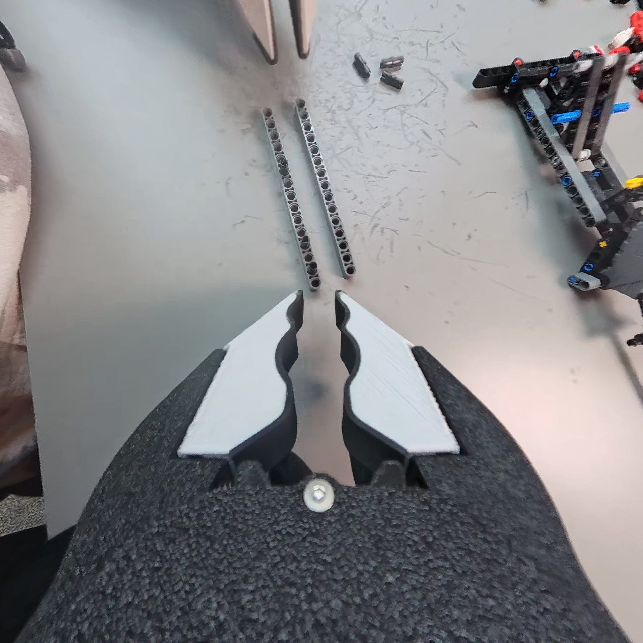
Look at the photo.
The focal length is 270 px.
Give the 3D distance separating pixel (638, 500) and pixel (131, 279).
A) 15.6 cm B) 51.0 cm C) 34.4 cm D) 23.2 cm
C

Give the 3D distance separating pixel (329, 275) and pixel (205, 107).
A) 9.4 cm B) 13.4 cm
B

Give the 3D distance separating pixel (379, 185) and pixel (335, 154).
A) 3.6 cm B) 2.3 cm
A

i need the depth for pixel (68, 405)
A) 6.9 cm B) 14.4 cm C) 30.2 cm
B

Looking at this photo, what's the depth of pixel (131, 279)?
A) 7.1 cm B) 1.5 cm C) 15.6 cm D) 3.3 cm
C

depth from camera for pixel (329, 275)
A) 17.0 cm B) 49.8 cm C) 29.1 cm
A

